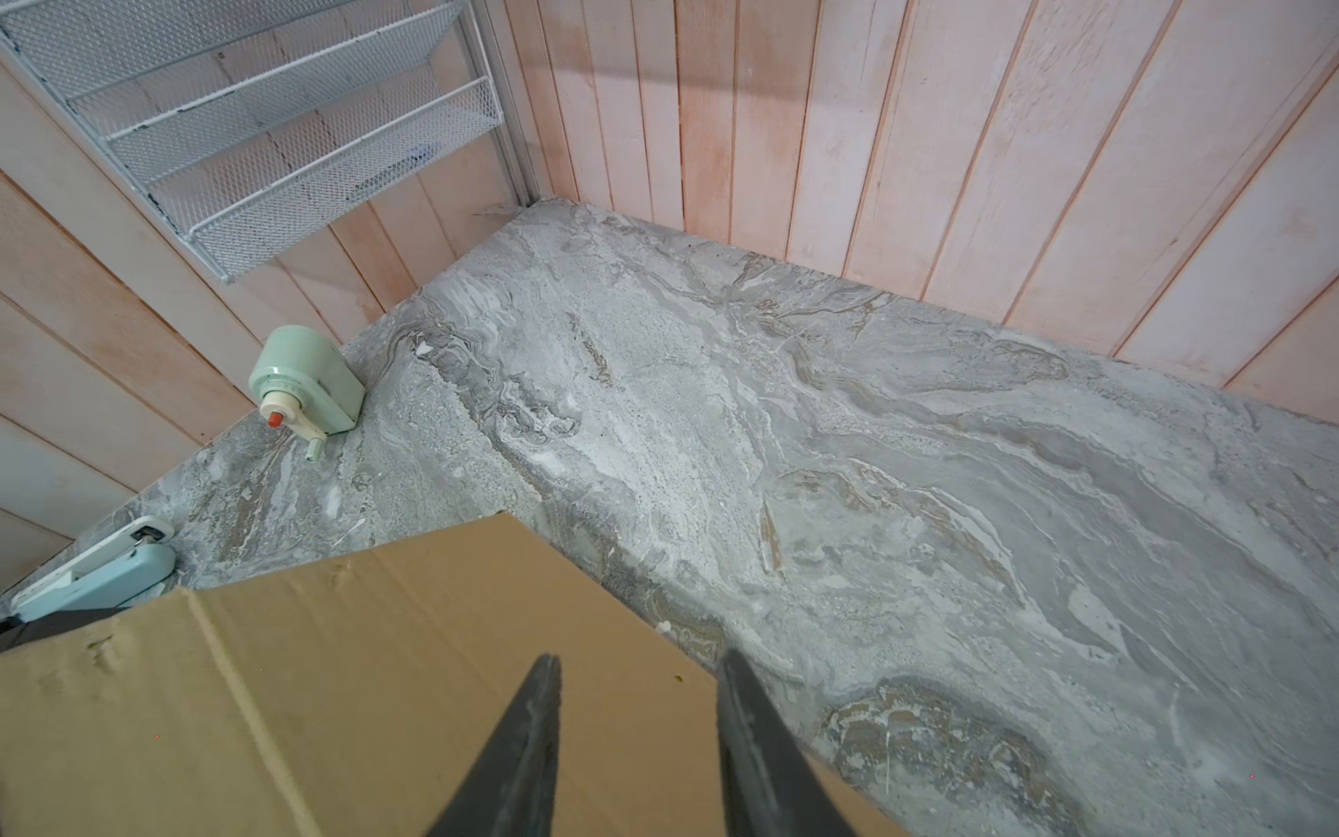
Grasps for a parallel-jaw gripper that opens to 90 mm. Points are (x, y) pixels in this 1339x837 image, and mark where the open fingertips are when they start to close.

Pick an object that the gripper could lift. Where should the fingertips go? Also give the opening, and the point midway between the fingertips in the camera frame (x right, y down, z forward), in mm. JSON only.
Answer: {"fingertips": [[253, 411], [345, 345]], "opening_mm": 90, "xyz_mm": [-304, -28, 427]}

